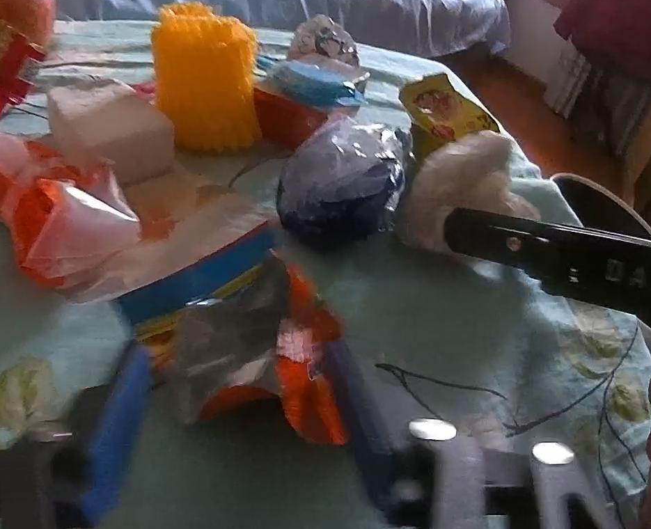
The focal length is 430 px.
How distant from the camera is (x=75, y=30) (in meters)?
0.30

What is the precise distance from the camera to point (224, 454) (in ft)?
0.39

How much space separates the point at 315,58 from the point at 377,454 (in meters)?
0.26

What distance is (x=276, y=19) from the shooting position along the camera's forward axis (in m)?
0.56

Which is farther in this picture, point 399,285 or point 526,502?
point 399,285

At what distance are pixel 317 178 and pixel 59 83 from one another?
0.21 metres

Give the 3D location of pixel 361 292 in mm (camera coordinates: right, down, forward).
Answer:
(15, 12, 179)

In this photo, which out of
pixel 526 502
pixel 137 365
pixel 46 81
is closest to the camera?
pixel 526 502

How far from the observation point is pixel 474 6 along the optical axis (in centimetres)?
115.2

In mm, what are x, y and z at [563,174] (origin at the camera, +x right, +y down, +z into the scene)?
(232, -80, 359)

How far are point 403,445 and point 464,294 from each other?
133mm

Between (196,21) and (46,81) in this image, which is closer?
(196,21)

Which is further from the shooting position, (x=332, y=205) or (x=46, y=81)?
(x=46, y=81)

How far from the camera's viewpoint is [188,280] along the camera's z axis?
0.13 meters

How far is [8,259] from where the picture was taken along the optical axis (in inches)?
5.51

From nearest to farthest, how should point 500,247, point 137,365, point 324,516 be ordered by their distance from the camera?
point 137,365, point 324,516, point 500,247

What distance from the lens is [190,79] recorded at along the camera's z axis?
186 mm

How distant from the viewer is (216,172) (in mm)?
207

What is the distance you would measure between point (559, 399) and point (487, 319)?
0.05 metres

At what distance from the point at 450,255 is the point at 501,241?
0.05m

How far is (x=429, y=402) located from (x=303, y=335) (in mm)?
64

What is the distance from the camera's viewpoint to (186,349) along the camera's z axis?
4.90 inches

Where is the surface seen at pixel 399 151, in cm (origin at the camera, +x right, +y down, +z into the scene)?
(3.4, -4.9, 18.6)
